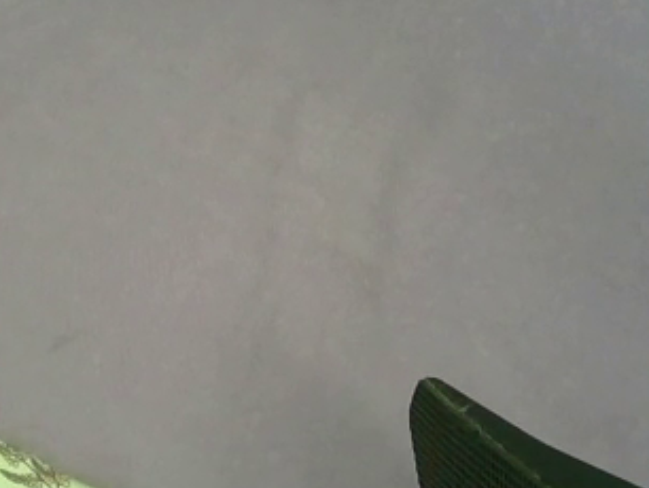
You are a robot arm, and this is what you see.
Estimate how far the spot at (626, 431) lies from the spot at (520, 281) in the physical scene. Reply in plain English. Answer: The straight-line distance between the spot at (520, 281) and the spot at (626, 431) is 5.1 cm.
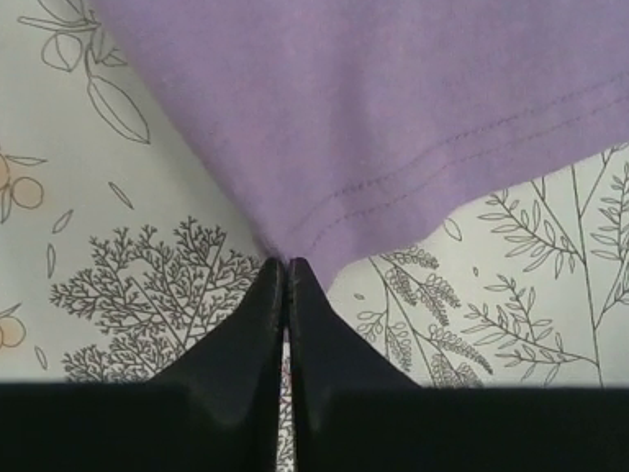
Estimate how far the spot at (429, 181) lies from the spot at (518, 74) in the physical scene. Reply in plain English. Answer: The straight-line distance between the spot at (518, 74) and the spot at (429, 181) is 3.6 cm.
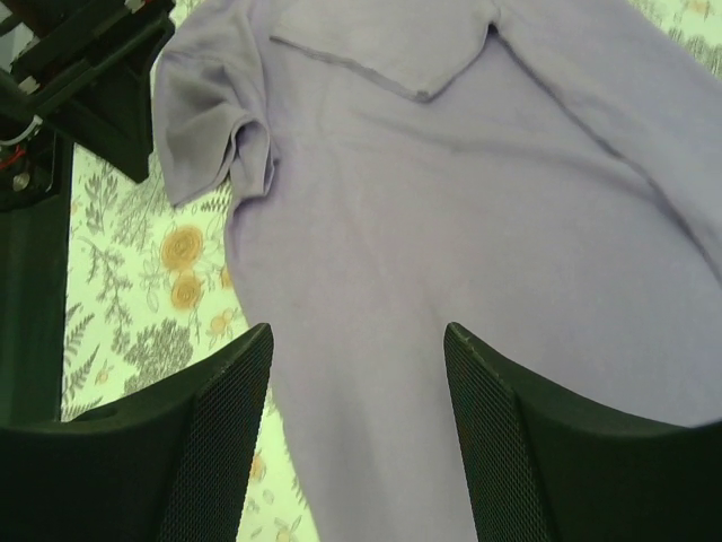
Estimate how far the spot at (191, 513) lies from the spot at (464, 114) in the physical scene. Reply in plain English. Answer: The straight-line distance between the spot at (464, 114) and the spot at (191, 513) is 32.8 cm.
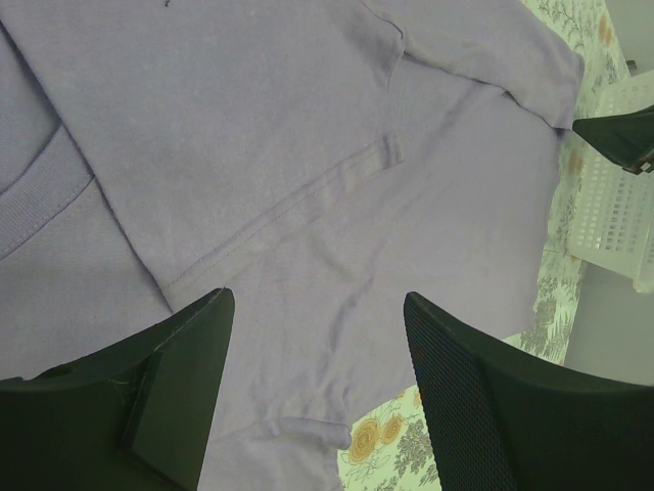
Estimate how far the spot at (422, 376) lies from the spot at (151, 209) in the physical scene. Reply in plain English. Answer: The straight-line distance between the spot at (151, 209) and the spot at (422, 376) is 13.6 cm.
